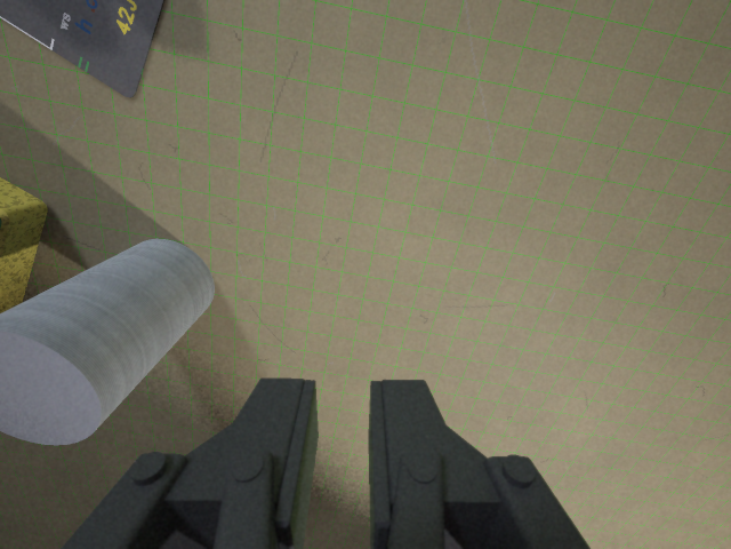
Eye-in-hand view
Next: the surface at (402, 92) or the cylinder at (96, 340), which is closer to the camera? the cylinder at (96, 340)
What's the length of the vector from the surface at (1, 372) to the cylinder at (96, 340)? 23 mm
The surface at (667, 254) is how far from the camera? 143 mm
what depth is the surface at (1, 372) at 89 mm
